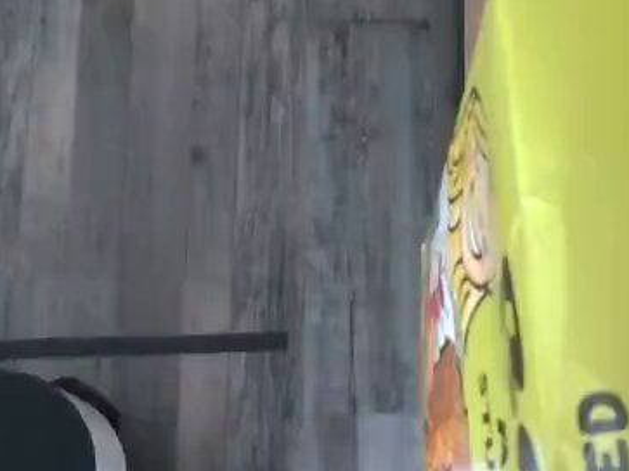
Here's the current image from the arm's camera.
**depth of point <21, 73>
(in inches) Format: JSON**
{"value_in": 44.5}

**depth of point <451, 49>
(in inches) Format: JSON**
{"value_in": 44.2}

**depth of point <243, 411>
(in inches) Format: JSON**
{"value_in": 40.0}

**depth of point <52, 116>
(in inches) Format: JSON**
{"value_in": 43.9}

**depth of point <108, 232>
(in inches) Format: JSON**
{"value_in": 42.3}

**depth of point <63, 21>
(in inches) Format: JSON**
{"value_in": 45.1}

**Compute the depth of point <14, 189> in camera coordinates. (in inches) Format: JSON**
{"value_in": 43.0}

